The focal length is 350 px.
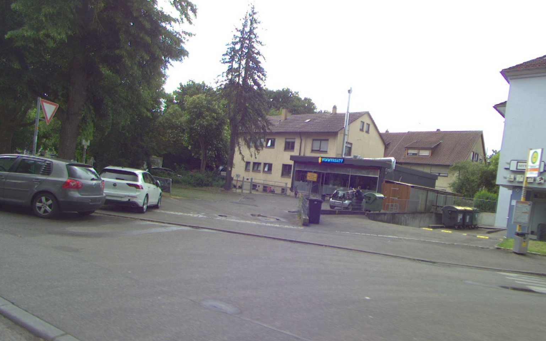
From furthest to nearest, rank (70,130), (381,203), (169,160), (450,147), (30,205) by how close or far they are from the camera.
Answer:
(169,160)
(450,147)
(381,203)
(70,130)
(30,205)

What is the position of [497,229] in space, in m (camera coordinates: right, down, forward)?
(16.15, 4.04, 24.30)

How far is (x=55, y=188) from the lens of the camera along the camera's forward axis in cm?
900

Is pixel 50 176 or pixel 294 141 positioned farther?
pixel 294 141

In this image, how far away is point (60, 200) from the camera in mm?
8972

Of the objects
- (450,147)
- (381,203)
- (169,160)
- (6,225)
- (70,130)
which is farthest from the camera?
(169,160)

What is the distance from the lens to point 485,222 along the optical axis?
26.6 metres

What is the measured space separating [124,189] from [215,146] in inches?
871

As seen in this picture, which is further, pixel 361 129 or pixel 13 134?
pixel 361 129

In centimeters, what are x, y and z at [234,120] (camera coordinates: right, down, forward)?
(-318, -405, 3008)

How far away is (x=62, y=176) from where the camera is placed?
914cm

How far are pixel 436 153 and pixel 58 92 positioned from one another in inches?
1847

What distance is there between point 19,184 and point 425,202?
91.9ft

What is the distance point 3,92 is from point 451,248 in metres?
19.3

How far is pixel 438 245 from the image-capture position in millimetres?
12095

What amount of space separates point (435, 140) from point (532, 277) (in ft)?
156

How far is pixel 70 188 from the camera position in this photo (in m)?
9.08

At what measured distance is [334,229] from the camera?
45.3 ft

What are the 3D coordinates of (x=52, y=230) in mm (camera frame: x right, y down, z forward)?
(-4708, 1251, 7720)

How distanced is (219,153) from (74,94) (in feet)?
56.9

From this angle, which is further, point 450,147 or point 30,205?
point 450,147

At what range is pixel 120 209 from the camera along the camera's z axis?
492 inches

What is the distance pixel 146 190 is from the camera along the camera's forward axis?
12150mm
